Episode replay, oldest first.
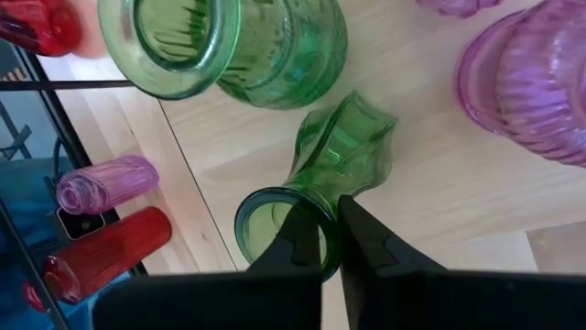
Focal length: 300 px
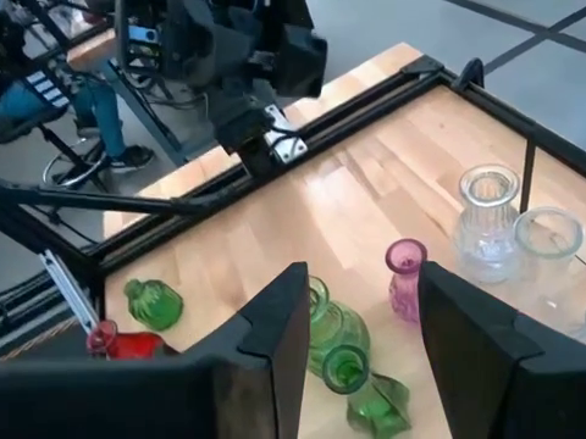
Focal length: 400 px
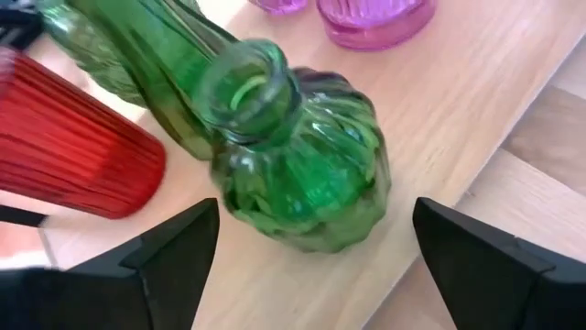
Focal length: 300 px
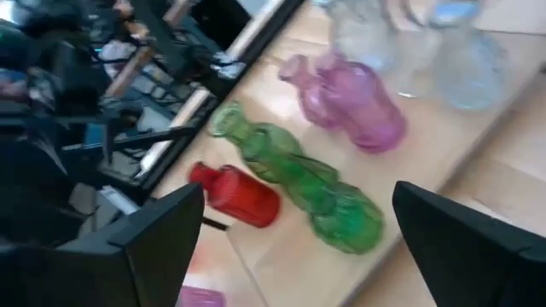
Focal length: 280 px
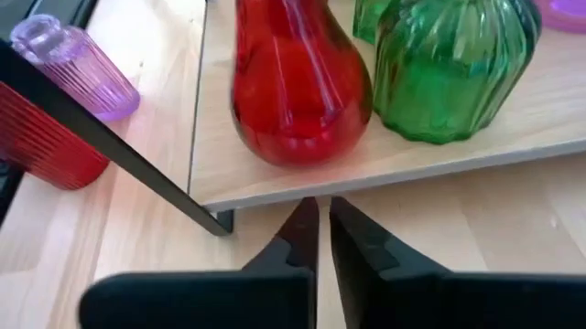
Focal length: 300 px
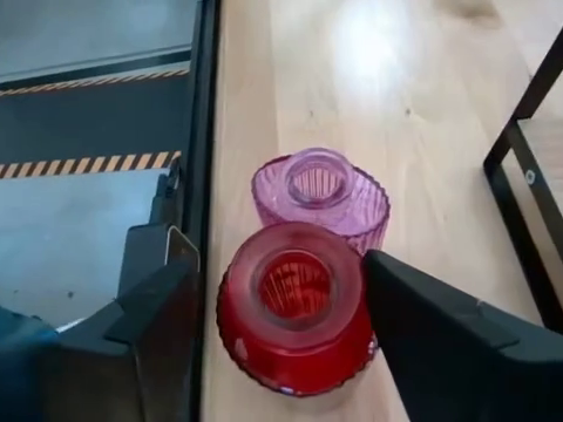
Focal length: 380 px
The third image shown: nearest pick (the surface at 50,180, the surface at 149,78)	The surface at 149,78
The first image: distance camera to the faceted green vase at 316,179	11.5 cm
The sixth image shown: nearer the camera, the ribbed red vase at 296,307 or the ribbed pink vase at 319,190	The ribbed red vase
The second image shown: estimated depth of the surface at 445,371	8.8 cm
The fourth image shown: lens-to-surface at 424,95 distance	32.4 cm
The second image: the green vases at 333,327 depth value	34.4 cm
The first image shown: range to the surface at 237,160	24.8 cm
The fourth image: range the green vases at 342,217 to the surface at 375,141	11.6 cm
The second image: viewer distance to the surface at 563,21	191.7 cm
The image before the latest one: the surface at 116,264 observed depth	19.3 cm
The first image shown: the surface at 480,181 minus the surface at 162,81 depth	9.7 cm
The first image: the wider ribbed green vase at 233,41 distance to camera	8.6 cm
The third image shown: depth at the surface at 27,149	15.6 cm
